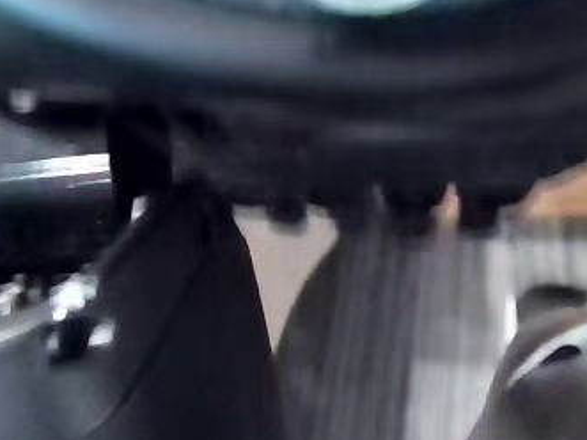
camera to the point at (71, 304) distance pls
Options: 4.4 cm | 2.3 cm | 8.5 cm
4.4 cm

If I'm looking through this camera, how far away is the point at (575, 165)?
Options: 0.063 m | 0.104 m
0.063 m

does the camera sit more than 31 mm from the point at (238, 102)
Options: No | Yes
Yes

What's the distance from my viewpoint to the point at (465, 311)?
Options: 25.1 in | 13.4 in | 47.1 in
25.1 in

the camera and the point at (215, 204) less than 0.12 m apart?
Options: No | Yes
Yes

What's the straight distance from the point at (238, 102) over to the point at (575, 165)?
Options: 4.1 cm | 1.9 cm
4.1 cm

